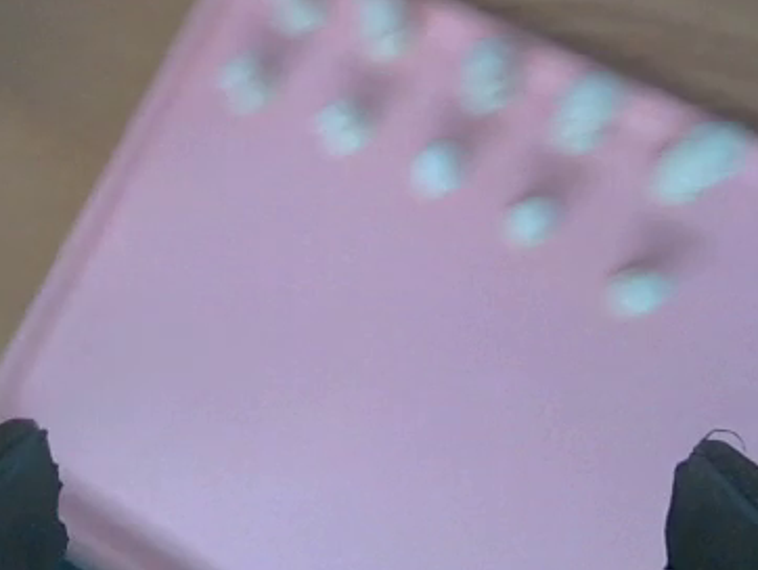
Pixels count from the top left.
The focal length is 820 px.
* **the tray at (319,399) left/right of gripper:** Left
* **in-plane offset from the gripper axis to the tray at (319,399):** 0.018 metres to the left, then 0.115 metres down
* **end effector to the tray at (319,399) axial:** 0.149 metres
